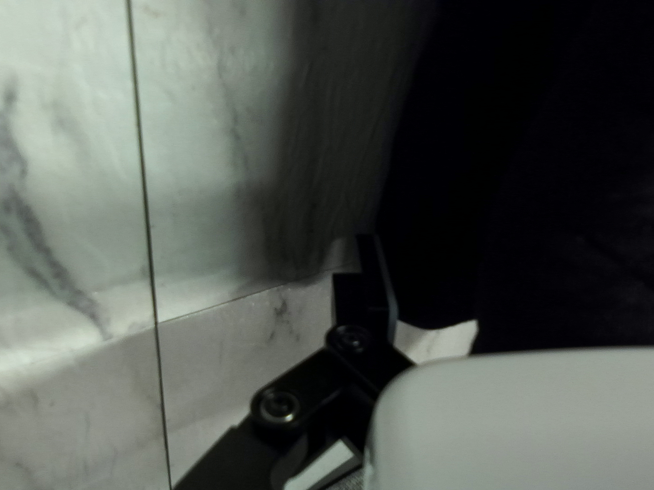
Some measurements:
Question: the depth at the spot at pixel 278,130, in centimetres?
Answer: 12.2

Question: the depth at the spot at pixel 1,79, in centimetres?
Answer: 8.2

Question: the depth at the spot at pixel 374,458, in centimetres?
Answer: 7.1

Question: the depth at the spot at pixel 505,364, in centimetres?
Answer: 7.9

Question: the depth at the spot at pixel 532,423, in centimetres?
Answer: 6.9

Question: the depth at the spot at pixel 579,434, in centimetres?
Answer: 6.7

